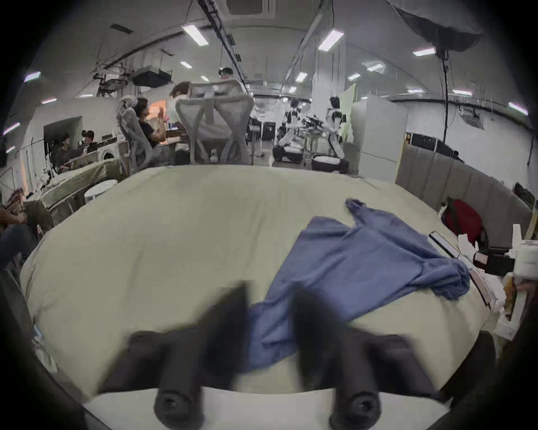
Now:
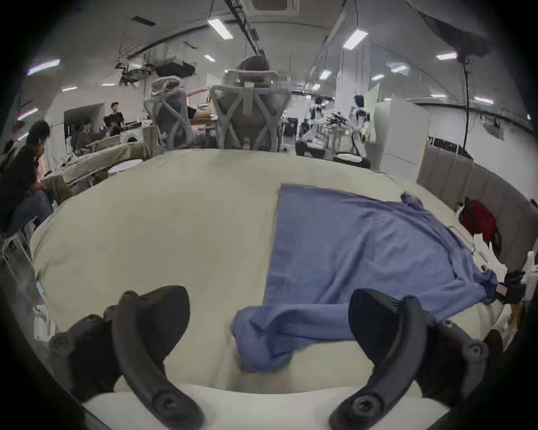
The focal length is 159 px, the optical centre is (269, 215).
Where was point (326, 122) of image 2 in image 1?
[302, 126]
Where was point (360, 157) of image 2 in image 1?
[338, 159]
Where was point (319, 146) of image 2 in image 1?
[296, 150]
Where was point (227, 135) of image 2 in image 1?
[196, 147]
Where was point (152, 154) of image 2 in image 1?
[129, 170]
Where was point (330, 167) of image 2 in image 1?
[302, 177]
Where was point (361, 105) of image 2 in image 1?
[336, 106]
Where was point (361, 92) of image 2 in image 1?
[337, 93]
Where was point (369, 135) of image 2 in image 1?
[346, 136]
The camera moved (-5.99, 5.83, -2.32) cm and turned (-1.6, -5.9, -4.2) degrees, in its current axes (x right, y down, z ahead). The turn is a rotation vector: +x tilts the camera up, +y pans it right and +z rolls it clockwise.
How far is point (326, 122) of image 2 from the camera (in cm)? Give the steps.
Match in image 1: (302, 126)
Lens distortion: too large to triangulate
Estimated depth: about 294.9 cm
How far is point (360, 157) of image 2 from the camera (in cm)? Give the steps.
Match in image 1: (338, 159)
Lens distortion: too large to triangulate
Estimated depth: about 252.7 cm
